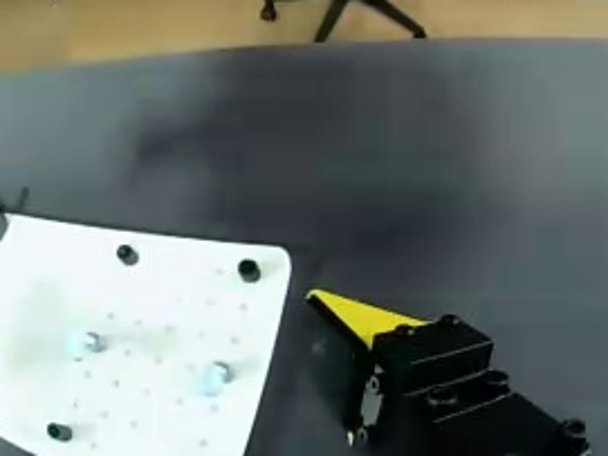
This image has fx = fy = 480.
The real-world distance between the spot at pixel [389, 14] and the spot at pixel [115, 216] is approximately 133cm.
The Euclidean distance from the spot at pixel [393, 416] to the spot at pixel [268, 371] measures 18cm.
The spot at pixel [389, 342] appears at a camera distance of 9cm.
Taking depth into account, the spot at pixel [28, 50] and the spot at pixel [77, 436] are 204cm apart.
Relative to the camera, the spot at pixel [115, 216] sits at a depth of 32cm.
Measured from the camera, the spot at pixel [268, 371] is 25cm away.
The spot at pixel [77, 436] is at a depth of 23cm.
